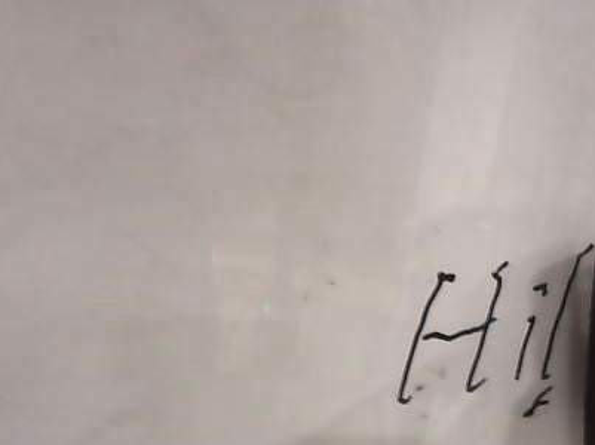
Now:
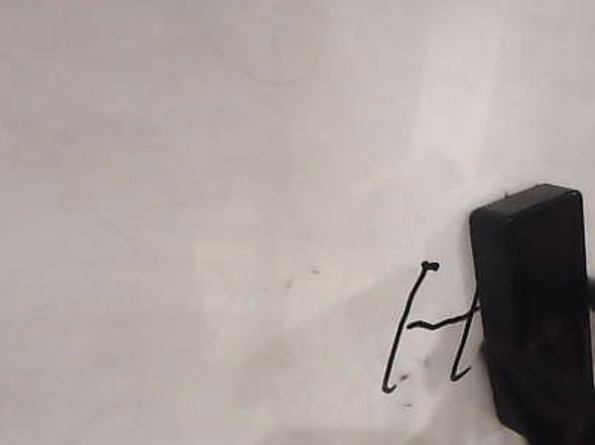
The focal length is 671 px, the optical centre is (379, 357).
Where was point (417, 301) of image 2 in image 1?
[433, 312]
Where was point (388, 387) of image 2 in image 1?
[403, 398]
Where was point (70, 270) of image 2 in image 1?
[87, 279]
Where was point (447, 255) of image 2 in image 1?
[463, 267]
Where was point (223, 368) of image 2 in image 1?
[237, 377]
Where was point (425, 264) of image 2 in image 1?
[441, 275]
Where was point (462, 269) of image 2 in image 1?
[480, 280]
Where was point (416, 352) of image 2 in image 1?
[431, 363]
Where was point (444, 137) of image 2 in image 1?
[460, 147]
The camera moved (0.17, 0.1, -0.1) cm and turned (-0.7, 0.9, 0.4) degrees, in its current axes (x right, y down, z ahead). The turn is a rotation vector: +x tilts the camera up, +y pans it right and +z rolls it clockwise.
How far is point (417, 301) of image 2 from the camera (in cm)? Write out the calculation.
Match in image 1: (433, 312)
Lens distortion: small
With the camera's turn undone = (433, 312) rotated by (0.7, -0.9, -0.4) degrees = (422, 303)
Shift in x = 422 - 417 = 5 px, too small to triangulate
Depth ~ 33.0 cm
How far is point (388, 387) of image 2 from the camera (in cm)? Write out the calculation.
Match in image 1: (403, 398)
Lens distortion: small
With the camera's turn undone = (403, 398) rotated by (0.7, -0.9, -0.4) degrees = (393, 390)
Shift in x = 393 - 388 = 5 px, too small to triangulate
Depth ~ 33.8 cm
